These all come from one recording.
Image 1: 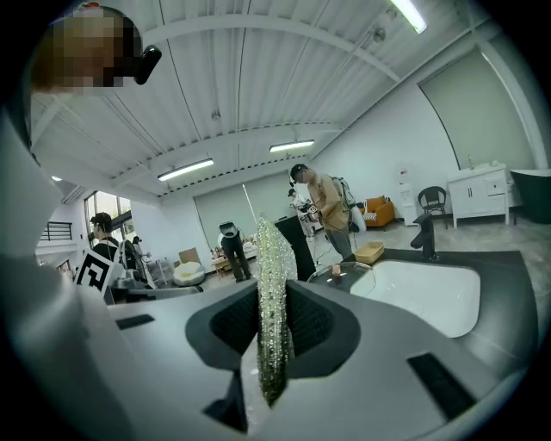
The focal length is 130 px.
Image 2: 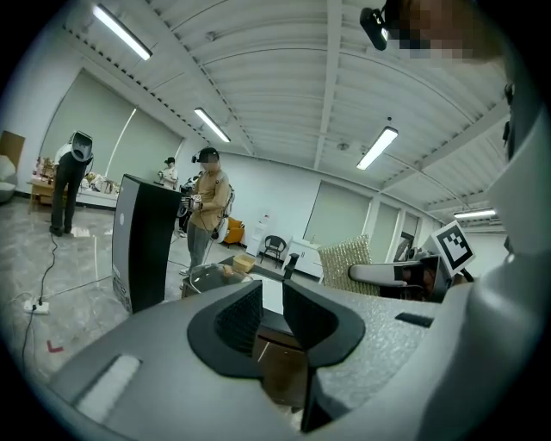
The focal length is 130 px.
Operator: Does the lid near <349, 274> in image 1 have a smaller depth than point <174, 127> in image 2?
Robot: yes
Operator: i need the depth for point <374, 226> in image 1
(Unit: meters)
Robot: 2.62 metres
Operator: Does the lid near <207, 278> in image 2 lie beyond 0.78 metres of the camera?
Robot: no
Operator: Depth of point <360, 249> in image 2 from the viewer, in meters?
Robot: 0.18 metres
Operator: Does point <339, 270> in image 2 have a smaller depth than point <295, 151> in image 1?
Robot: yes
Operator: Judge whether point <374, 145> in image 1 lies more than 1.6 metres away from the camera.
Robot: yes
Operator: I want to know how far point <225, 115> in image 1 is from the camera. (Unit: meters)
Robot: 1.76 metres
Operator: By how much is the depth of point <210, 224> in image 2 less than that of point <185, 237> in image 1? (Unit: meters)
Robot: 2.33 metres
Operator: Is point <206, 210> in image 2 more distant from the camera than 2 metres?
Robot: no
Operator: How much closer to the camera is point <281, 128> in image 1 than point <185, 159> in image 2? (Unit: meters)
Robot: 1.07 metres
